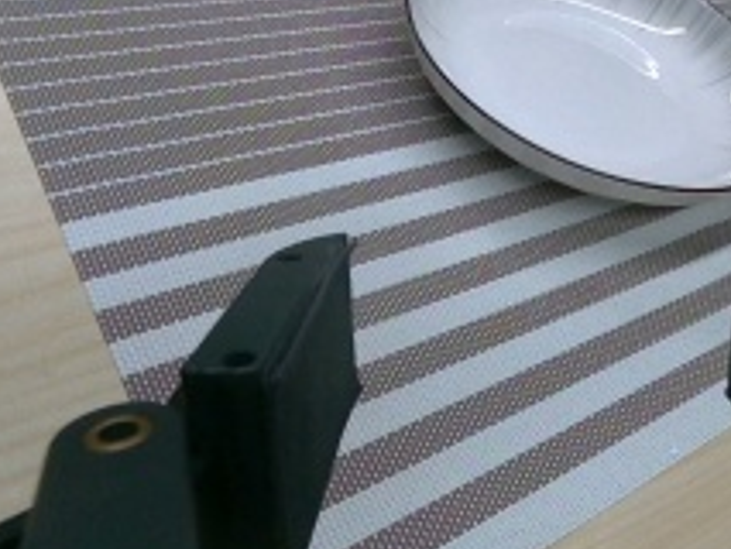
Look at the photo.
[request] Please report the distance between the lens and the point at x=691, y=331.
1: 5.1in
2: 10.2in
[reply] 2
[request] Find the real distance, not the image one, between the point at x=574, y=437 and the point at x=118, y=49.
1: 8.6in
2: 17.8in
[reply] 1
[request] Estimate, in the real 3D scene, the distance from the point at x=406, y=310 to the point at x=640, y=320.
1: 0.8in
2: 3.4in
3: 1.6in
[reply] 2
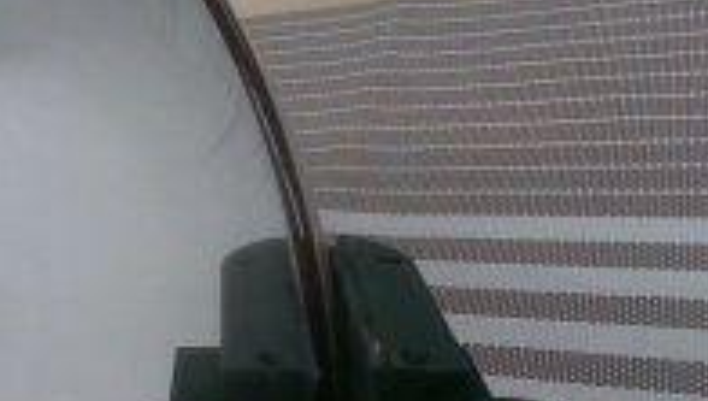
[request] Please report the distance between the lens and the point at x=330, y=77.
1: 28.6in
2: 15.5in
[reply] 2
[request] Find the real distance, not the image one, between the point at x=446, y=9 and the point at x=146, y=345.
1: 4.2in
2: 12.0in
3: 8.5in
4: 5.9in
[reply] 2
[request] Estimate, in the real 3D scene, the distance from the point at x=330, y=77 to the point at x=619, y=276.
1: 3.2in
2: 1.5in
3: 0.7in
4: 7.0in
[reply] 4
